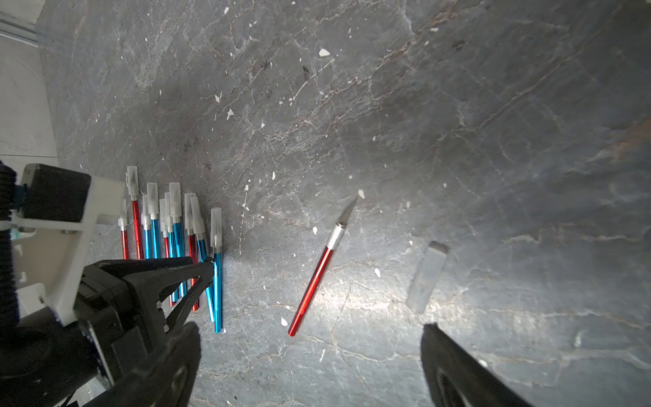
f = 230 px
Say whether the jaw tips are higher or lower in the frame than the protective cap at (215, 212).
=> lower
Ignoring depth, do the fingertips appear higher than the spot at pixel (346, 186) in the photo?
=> no
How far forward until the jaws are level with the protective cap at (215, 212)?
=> 160mm
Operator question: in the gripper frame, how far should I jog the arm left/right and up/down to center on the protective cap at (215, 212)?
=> left 111mm; down 34mm
